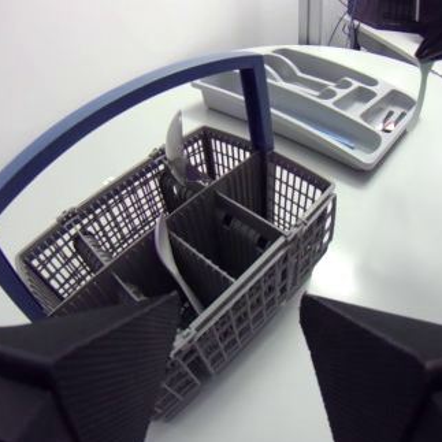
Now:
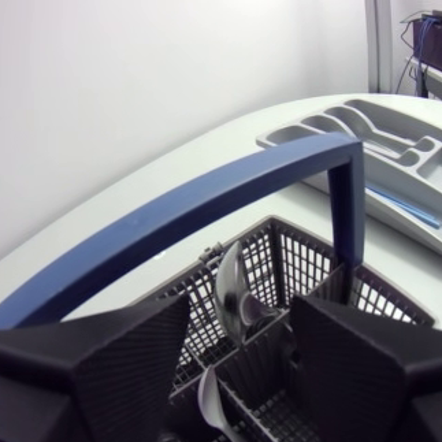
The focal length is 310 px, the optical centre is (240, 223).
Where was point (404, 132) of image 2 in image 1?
[326, 75]
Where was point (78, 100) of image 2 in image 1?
[31, 56]
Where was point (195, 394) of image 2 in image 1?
[152, 245]
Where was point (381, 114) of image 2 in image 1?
[305, 60]
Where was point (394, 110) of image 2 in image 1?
[318, 56]
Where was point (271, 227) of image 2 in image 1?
[203, 133]
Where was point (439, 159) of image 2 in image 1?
[356, 96]
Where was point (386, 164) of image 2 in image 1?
[304, 97]
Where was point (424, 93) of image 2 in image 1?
[356, 47]
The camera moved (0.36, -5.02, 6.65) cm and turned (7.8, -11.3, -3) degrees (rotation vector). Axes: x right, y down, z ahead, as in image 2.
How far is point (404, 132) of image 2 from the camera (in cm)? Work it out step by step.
Match in image 1: (326, 75)
Lens distortion: too large to triangulate
Depth ≈ 53.3 cm
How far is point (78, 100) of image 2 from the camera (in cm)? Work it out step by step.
Match in image 1: (31, 56)
Lens distortion: too large to triangulate
Depth ≈ 49.2 cm
